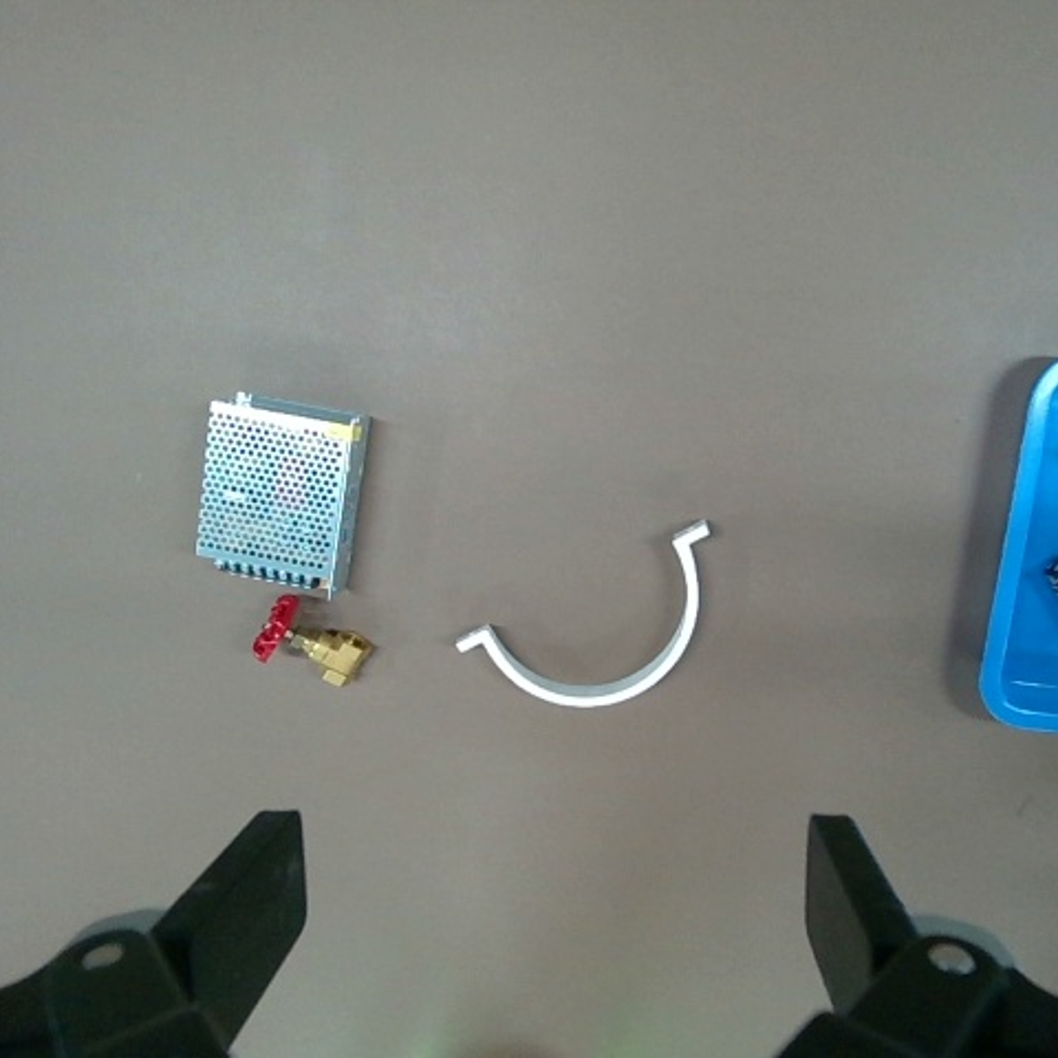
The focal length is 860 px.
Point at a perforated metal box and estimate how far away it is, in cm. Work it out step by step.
Pixel: (281, 490)
Opposite edges: (266, 580), (291, 401)
Size in the image = √((291 - 266)² + (580 - 401)²) = 181 px
Real size ≈ 12.7 cm
Depth = focal length × real size / size in the image = 860 × 12.7 / 181 = 60.3 cm
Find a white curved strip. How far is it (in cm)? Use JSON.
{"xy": [585, 695], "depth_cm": 61.9}
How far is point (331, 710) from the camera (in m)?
0.647
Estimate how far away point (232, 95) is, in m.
0.576
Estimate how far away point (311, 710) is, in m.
0.648
